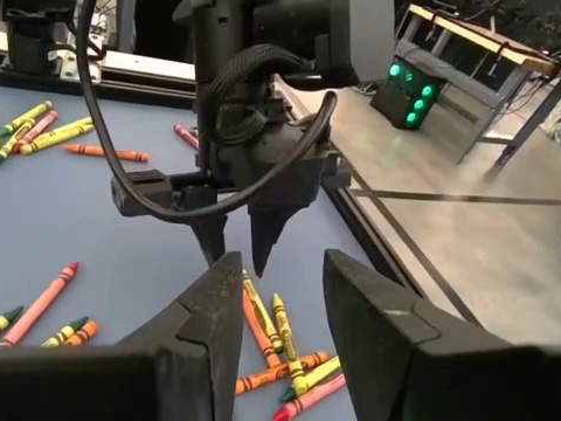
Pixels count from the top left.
Is point [517, 110] in excess of 2 meters from the lens? yes
Which is the far one, point [556, 259] or point [186, 276]? Tell me briefly. It's point [556, 259].
Range to point [212, 179]? Tell me briefly. It's roughly 0.27 meters from the lens.
